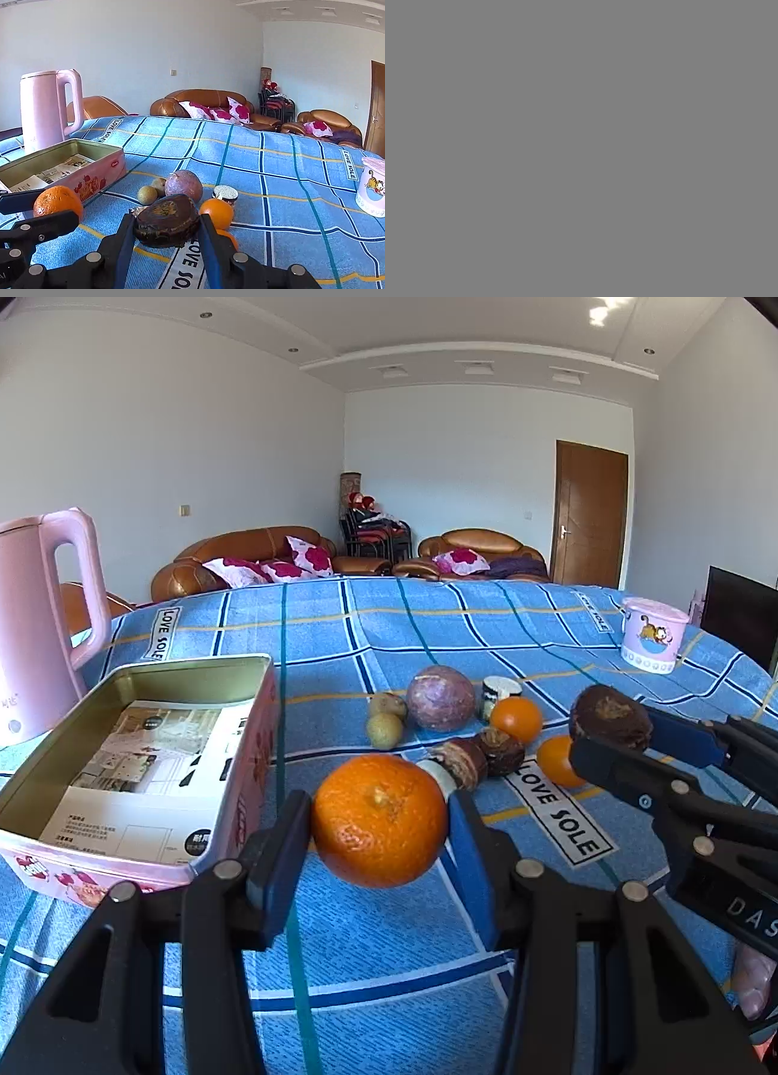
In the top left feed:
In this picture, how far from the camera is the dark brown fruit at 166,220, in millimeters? 106mm
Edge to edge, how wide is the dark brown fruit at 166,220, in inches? 1.5in
